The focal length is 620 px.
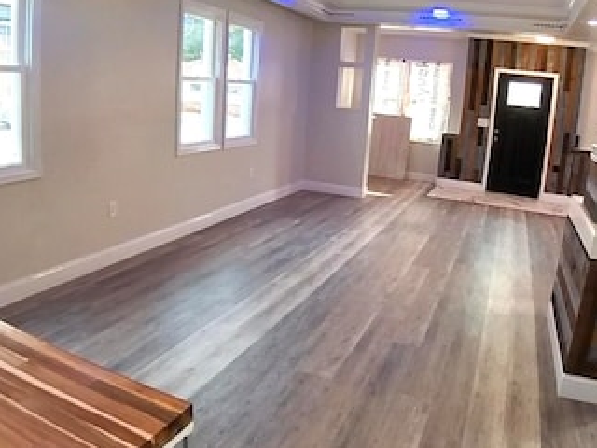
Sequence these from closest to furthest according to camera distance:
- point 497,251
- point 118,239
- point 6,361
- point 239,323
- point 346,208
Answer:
point 6,361
point 239,323
point 118,239
point 497,251
point 346,208

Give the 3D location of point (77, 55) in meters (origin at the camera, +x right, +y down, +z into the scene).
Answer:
(-1.54, -1.17, 4.25)

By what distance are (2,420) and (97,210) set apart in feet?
12.4

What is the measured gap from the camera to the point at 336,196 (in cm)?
867

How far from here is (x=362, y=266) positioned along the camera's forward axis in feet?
18.1

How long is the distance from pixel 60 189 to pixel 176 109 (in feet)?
5.08

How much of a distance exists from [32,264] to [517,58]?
8.30 meters

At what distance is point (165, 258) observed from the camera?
5206 mm

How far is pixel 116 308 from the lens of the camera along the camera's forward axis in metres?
4.05

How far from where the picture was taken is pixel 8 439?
102cm

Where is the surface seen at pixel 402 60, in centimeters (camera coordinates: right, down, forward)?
(176, -279, 1062)

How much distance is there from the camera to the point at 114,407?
1.14 m

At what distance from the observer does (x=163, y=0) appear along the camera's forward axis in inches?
200

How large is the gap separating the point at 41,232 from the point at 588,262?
3.37 metres

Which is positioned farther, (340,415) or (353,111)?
(353,111)

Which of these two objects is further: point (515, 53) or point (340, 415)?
point (515, 53)

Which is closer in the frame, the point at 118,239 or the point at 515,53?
the point at 118,239

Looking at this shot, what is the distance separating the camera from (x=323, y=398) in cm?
315

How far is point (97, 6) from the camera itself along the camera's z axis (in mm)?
4362

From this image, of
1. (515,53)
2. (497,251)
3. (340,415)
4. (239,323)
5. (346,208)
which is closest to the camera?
(340,415)

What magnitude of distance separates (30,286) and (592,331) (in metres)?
3.42

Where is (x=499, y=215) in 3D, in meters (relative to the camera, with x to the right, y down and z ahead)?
(2.63, -0.12, 8.28)

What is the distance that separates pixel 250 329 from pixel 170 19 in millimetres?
2832
